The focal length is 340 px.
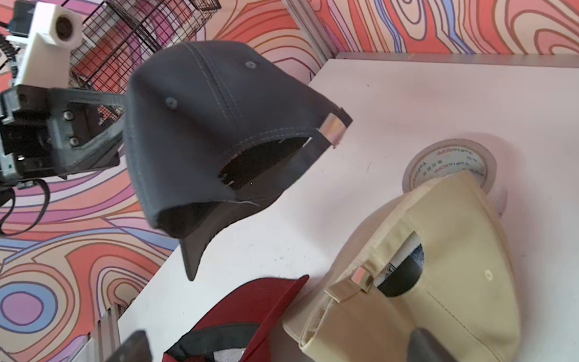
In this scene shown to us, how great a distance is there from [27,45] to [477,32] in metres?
0.57

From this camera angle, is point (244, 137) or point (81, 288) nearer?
point (244, 137)

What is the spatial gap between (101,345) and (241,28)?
0.66 m

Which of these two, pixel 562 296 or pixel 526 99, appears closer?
pixel 562 296

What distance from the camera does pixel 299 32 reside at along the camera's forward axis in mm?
784

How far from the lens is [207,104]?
24.7cm

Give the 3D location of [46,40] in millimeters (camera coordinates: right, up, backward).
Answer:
(-213, 116, -288)

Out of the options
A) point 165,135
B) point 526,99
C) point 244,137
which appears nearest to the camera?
point 165,135

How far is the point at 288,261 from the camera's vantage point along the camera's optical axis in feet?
1.72

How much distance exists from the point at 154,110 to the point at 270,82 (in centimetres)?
9.1

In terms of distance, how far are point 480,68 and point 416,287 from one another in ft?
1.10

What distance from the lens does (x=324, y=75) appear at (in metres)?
0.77

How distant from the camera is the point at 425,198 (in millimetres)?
350

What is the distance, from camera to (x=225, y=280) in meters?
0.58

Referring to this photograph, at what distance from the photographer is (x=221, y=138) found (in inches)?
9.76

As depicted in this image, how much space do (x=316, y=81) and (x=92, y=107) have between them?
55.0 cm

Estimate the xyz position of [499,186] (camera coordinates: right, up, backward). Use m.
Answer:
(0.231, -0.004, -0.385)

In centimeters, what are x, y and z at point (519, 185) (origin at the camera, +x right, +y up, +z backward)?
(25.1, -0.2, -38.1)

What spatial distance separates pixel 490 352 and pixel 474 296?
0.04m

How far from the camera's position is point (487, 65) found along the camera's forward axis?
50.2 centimetres

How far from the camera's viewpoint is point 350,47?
2.570ft

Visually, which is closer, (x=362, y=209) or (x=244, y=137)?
(x=244, y=137)

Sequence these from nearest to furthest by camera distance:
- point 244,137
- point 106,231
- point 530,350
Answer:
point 244,137 → point 530,350 → point 106,231
